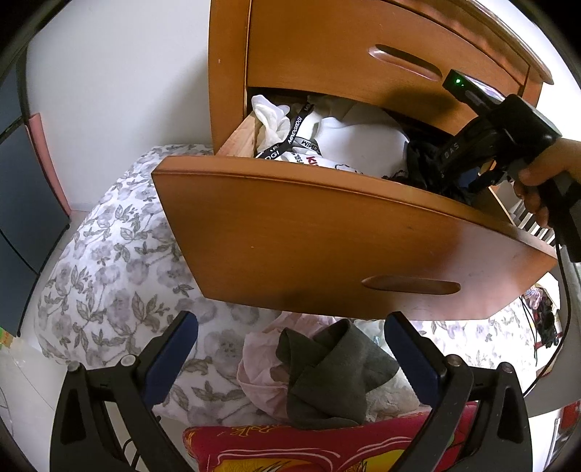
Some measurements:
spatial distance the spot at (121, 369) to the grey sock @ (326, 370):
20.6 cm
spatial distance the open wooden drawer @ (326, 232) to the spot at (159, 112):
78.0 cm
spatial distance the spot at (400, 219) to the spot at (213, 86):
26.1 cm
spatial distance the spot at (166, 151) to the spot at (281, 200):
71.3 cm
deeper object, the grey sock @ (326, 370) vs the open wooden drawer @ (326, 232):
the grey sock
